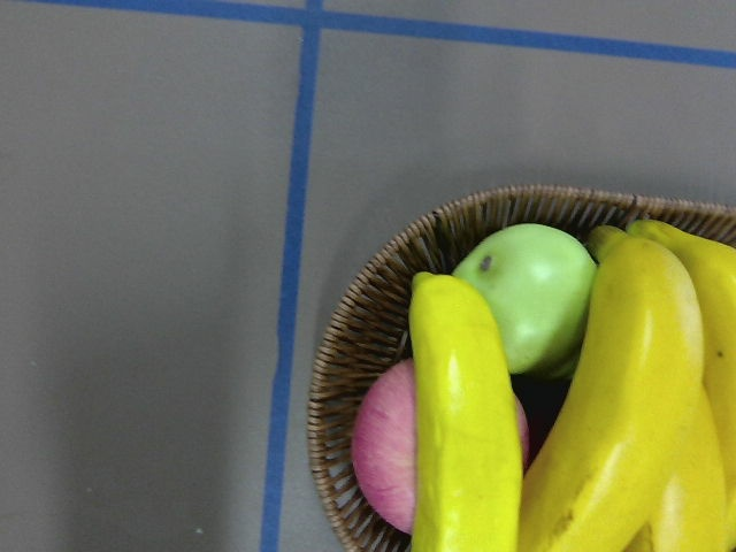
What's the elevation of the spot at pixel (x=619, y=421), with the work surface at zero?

Approx. 0.142 m.

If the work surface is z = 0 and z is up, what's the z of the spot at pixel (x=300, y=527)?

Approx. 0.000 m.

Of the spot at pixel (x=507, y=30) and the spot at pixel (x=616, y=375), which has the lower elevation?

The spot at pixel (x=507, y=30).

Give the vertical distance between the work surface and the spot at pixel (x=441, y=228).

Approx. 0.058 m.

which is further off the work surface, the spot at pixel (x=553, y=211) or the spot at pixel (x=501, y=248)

The spot at pixel (x=501, y=248).

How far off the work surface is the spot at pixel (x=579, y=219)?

Approx. 0.062 m.

